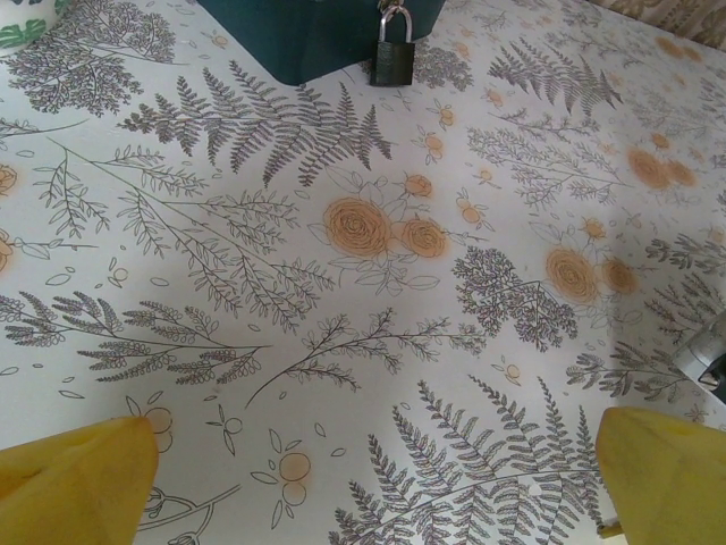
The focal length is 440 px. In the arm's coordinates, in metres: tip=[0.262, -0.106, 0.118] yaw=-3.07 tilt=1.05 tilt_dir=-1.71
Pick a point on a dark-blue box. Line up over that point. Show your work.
Dark-blue box: pixel (301, 40)
Going straight down, the gripper lands at: (288, 489)
Gap right in the image ≈ -0.020 m (as if seen from straight overhead; perspective puts the point's pixel right of the landing spot)
Gap up in the image ≈ 0.238 m
Image right, in the arm's axes = (cos(yaw), sin(yaw)) = (cos(-3.07), sin(-3.07)) = (-0.997, -0.072)
Image up, in the arm's axes = (-sin(yaw), cos(yaw)) = (0.072, -0.997)
Move = gap right × image right + gap up × image up = -0.020 × (-0.997, -0.072) + 0.238 × (0.072, -0.997) = (0.037, -0.236) m
Goal = tip + move = (0.262, -0.106) + (0.037, -0.236) = (0.299, -0.342) m
Distance to move = √(0.037² + (-0.236)²) = 0.239 m
Lined up already (within 0.02 m)? 0.239 ≥ 0.02, so no
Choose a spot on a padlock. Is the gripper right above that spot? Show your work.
Padlock: pixel (391, 70)
Going straight down, the gripper lands at: (288, 489)
Gap right in the image ≈ 0.046 m
Gap up in the image ≈ 0.263 m
Image right, in the arm's axes = (cos(yaw), sin(yaw)) = (cos(-3.07), sin(-3.07)) = (-0.997, -0.072)
Image up, in the arm's axes = (-sin(yaw), cos(yaw)) = (0.072, -0.997)
Move = gap right × image right + gap up × image up = 0.046 × (-0.997, -0.072) + 0.263 × (0.072, -0.997) = (-0.027, -0.266) m
Goal = tip + move = (0.262, -0.106) + (-0.027, -0.266) = (0.235, -0.372) m
Distance to move = √((-0.027)² + (-0.266)²) = 0.267 m
Lined up (within 0.02 m)? 0.267 ≥ 0.02, so no
